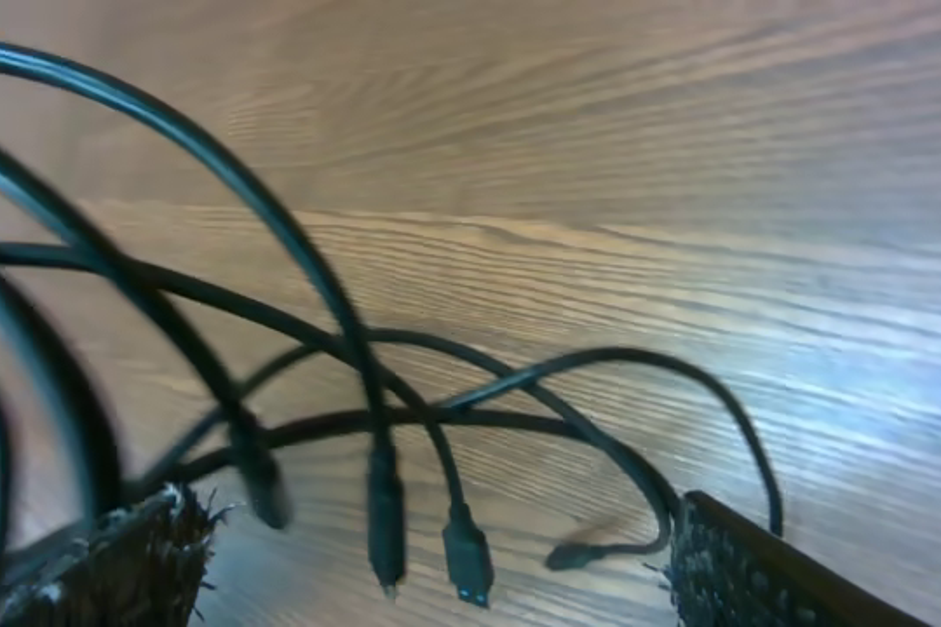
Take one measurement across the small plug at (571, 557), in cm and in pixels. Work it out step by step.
Actual size ≈ 2.9 cm
Edge pixels: (546, 557), (602, 557)
Size in the image = 602 − 546 = 56 px
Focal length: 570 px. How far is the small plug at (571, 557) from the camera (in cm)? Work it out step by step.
Distance from the camera = focal length × actual size / size in the image = 570 × 2.9 / 56 = 29.5 cm
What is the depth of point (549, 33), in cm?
38.1
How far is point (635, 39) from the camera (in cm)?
34.5
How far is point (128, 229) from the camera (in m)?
0.635
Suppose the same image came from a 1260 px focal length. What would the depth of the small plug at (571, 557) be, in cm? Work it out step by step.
Distance from the camera = focal length × actual size / size in the image = 1260 × 2.9 / 56 = 65.2 cm
